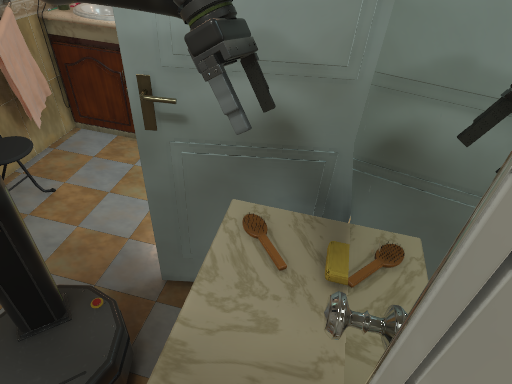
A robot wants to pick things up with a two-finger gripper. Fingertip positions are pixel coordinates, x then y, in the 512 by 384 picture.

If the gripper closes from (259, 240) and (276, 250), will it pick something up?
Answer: No

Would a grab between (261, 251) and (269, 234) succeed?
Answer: No

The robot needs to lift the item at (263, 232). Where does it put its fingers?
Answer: [[256, 244], [273, 239]]

